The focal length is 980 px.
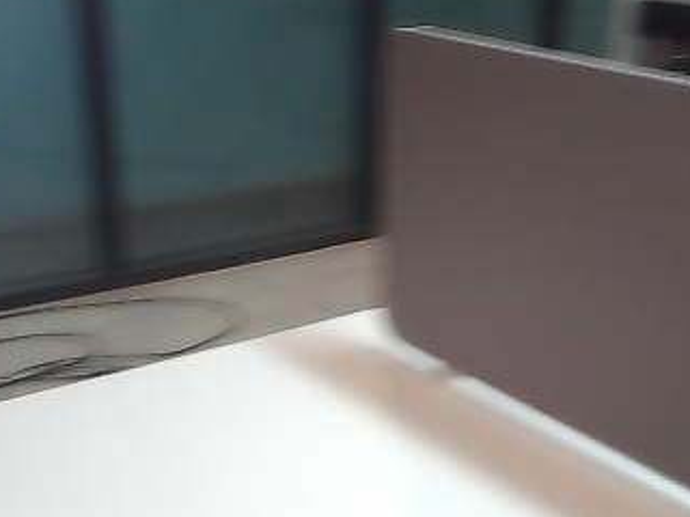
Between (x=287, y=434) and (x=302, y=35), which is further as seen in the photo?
(x=302, y=35)

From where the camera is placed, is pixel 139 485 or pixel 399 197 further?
pixel 399 197

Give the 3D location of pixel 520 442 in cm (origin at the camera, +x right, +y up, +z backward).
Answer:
(15.9, -16.8, -87.6)

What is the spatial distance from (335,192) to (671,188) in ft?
9.60

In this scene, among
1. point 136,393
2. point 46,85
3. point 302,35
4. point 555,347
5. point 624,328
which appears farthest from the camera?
point 302,35

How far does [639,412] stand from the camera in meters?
0.78

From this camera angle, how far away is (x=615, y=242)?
30.01 inches

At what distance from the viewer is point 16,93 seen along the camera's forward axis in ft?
9.42

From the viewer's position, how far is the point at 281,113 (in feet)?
11.16

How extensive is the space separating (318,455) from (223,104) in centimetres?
254.2

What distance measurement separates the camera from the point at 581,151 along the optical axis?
0.77m

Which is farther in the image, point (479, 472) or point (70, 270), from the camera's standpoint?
point (70, 270)

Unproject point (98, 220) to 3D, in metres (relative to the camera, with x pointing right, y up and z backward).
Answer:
(-0.738, 0.110, -3.104)

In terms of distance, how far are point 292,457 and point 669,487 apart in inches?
12.79

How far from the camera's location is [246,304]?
3.06m

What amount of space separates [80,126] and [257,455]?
2.33 meters

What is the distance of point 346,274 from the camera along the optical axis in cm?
333.4

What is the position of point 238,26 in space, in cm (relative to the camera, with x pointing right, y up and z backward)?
(-33.0, 72.9, -322.3)

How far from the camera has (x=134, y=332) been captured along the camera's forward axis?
2.84 m

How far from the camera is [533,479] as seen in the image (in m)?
0.81

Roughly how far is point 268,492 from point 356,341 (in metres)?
0.32

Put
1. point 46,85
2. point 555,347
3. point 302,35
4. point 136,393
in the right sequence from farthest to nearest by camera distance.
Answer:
point 302,35 → point 46,85 → point 136,393 → point 555,347

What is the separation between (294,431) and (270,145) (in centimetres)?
259.0
